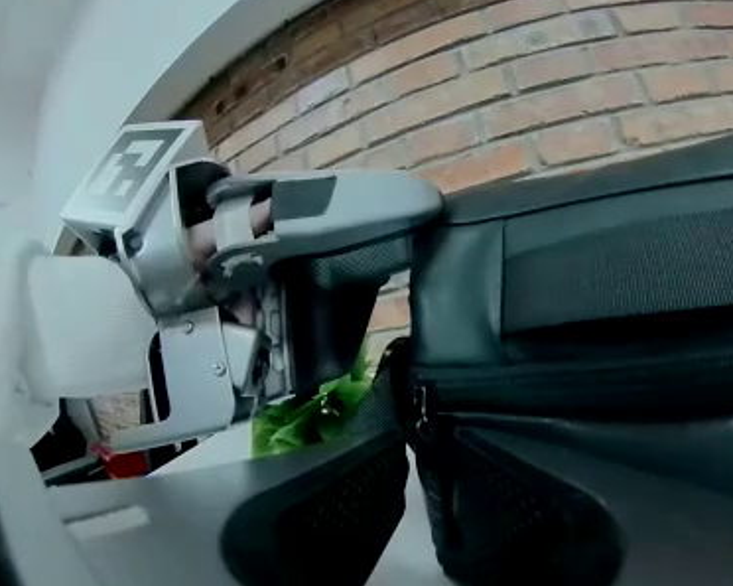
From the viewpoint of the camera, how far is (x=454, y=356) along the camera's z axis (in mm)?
111

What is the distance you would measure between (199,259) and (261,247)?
2.8 centimetres

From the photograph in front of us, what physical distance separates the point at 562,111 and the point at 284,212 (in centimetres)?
39.9

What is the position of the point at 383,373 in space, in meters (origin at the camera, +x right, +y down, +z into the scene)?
(0.006, 0.034, 0.124)

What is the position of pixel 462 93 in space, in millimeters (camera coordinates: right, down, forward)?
(125, -289, 363)

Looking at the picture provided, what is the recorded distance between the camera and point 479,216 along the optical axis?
116 mm

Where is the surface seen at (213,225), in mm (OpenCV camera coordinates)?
(-67, -28, 127)

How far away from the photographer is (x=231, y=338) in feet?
0.410

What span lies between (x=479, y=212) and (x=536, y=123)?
0.332 metres

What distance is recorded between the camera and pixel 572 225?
3.69 inches

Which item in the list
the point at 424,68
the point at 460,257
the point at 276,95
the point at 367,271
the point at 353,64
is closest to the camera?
the point at 460,257

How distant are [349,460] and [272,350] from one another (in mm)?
83

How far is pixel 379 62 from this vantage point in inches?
16.37

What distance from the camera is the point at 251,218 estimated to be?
0.126 metres

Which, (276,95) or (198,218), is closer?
(198,218)

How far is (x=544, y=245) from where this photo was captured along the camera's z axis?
89mm

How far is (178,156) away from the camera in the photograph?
0.124 metres

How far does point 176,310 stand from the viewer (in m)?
0.118

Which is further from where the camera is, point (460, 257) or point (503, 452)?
point (460, 257)

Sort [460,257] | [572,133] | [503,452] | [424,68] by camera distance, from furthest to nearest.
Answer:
[424,68], [572,133], [460,257], [503,452]

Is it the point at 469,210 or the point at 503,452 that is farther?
the point at 469,210

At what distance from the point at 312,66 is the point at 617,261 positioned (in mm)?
600

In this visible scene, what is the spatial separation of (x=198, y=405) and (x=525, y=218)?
0.481ft
